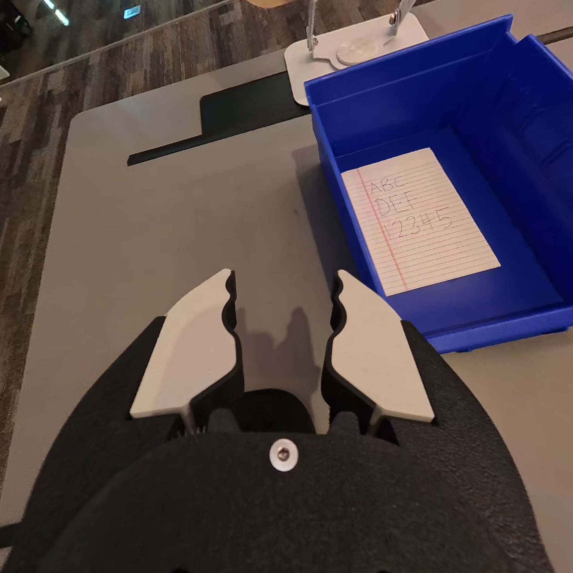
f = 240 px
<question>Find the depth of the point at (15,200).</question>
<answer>159.5 centimetres or so.</answer>
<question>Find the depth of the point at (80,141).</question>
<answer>45.4 centimetres or so.</answer>
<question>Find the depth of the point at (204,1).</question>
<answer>197.6 centimetres or so.</answer>
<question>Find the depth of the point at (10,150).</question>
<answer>178.6 centimetres or so.</answer>
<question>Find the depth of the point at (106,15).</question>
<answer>221.4 centimetres or so.</answer>
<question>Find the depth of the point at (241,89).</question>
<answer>42.6 centimetres or so.</answer>
